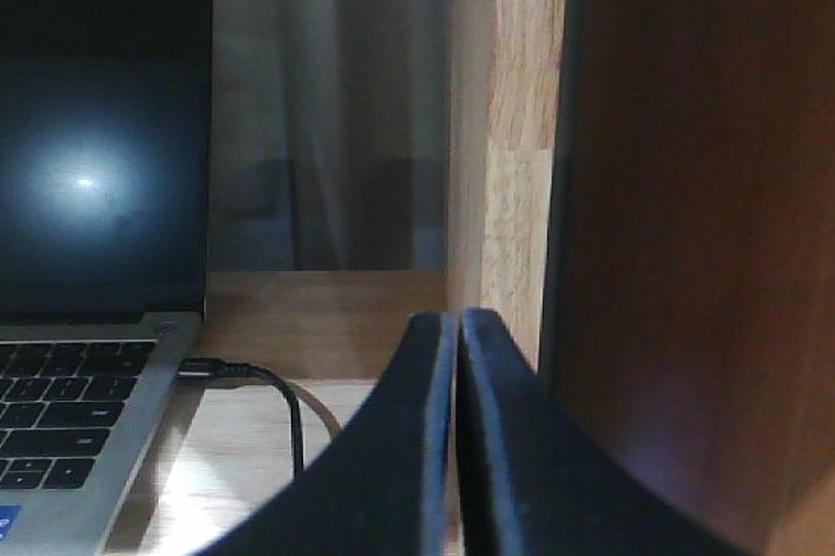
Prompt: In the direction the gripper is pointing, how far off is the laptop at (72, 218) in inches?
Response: Something like 13.1 inches.

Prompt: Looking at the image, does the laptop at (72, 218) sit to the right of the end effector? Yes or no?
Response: no

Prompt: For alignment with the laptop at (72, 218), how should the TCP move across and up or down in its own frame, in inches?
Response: Move the gripper 9.1 inches left and 4.8 inches down.

